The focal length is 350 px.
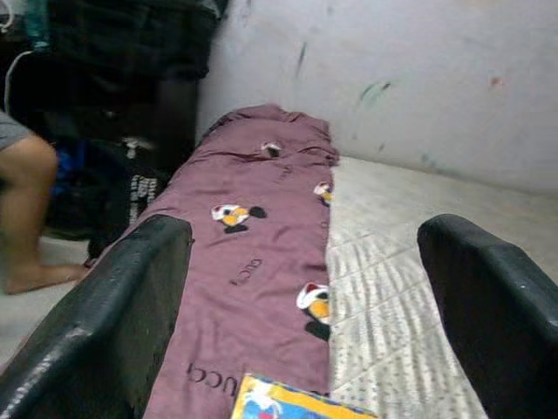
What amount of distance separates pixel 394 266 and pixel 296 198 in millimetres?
304

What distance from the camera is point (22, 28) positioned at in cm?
111.2

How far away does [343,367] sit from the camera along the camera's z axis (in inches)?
19.97

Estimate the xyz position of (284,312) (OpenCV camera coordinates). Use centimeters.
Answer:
(0.7, 17.0, 56.0)

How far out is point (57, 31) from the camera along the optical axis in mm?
964

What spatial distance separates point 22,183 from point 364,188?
0.93 metres

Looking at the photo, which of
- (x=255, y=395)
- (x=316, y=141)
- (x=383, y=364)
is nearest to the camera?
(x=255, y=395)

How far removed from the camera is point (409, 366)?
20.78 inches

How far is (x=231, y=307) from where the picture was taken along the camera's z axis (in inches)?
21.69

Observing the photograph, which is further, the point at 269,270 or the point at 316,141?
the point at 316,141

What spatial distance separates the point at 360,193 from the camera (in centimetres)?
109.0

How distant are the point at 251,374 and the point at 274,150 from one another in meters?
0.81

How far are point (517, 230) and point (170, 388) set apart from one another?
1.05 m

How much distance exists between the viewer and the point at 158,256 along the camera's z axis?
0.247 feet

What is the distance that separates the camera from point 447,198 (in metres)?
1.18

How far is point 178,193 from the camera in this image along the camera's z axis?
0.87m

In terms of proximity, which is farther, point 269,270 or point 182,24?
point 182,24

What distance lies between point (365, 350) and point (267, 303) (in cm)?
16.7

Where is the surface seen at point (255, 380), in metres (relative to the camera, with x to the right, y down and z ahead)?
(-0.031, 0.210, 0.426)

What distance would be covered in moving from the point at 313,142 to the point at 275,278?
0.70 meters

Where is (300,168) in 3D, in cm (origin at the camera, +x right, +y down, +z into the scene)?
(6.2, -11.4, 110.2)

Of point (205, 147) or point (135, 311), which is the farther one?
point (205, 147)

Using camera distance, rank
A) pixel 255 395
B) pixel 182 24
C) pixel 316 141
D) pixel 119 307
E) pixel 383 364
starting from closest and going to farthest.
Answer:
pixel 119 307 < pixel 255 395 < pixel 383 364 < pixel 182 24 < pixel 316 141
